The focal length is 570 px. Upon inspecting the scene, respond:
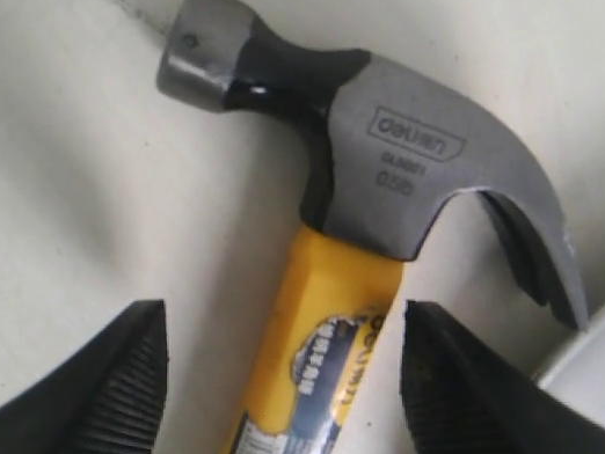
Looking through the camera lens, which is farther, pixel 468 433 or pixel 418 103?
pixel 418 103

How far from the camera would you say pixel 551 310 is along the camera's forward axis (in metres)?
0.153

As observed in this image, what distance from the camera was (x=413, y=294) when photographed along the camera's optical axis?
14.5 cm

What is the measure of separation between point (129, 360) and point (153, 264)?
0.132ft

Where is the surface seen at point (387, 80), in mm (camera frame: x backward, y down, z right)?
(-110, -29, 17)

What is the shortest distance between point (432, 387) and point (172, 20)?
89mm

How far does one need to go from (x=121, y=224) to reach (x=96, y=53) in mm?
37

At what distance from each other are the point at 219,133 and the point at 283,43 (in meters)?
0.026

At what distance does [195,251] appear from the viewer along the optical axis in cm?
13.2

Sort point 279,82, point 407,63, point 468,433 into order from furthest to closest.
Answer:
1. point 407,63
2. point 279,82
3. point 468,433

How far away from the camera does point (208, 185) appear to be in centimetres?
12.9

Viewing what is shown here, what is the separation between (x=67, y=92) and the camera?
4.64 inches

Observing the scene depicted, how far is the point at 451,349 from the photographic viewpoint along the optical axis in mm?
97

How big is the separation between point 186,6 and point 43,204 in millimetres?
54

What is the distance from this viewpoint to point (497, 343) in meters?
0.153

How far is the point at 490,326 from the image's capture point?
151mm

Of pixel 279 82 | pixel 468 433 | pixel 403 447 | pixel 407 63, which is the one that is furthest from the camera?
pixel 403 447

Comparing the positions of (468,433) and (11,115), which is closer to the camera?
(468,433)

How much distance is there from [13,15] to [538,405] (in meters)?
0.117

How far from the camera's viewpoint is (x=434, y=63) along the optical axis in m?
0.130

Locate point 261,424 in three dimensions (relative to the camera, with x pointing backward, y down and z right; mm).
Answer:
(-131, 44, -9)

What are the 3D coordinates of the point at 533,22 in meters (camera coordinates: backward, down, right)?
(-0.132, -0.047, 0.053)

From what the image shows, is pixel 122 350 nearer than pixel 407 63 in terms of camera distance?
Yes
